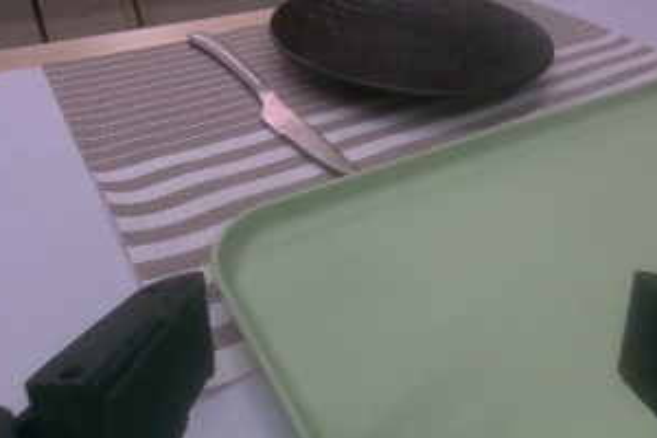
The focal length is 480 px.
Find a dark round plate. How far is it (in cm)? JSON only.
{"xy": [430, 49], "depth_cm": 36.0}
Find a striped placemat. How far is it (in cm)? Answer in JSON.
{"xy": [187, 160], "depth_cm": 25.9}
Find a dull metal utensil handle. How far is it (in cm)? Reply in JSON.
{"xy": [204, 40], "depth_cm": 36.2}
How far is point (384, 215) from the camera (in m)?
0.233
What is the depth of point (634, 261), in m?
0.223
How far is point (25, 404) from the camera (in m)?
0.160
